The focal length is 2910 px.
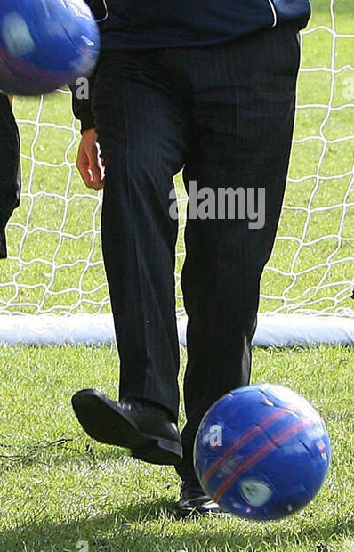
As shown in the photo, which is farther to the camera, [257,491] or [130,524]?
[130,524]

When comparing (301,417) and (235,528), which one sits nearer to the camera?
(301,417)

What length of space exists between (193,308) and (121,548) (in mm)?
799

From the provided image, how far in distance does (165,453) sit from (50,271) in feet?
28.0

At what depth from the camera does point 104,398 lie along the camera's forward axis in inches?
276

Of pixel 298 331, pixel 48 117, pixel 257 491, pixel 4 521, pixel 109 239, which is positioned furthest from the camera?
pixel 48 117

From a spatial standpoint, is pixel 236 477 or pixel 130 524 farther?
pixel 130 524

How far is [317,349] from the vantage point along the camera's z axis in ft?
44.2

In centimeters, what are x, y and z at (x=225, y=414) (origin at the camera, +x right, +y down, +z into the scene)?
(11, 32, 681)

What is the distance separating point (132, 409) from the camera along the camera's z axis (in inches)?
287

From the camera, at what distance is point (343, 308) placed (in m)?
14.7

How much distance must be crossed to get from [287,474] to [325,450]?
22 centimetres

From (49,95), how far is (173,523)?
7.56ft

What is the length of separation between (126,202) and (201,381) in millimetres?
1405

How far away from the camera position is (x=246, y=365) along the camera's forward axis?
30.0 feet

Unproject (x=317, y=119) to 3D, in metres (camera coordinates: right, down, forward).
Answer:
(1.14, -1.26, 23.40)

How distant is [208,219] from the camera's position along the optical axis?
872 cm

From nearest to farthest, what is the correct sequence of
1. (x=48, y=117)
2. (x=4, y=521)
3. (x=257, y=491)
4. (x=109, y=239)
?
(x=257, y=491) → (x=109, y=239) → (x=4, y=521) → (x=48, y=117)

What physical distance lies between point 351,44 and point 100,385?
17.4 m

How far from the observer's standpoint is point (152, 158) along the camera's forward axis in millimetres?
8030

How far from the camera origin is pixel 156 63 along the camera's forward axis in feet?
27.5

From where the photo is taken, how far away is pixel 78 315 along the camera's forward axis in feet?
46.2

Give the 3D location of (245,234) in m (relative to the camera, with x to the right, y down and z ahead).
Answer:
(0.21, -0.12, 8.75)
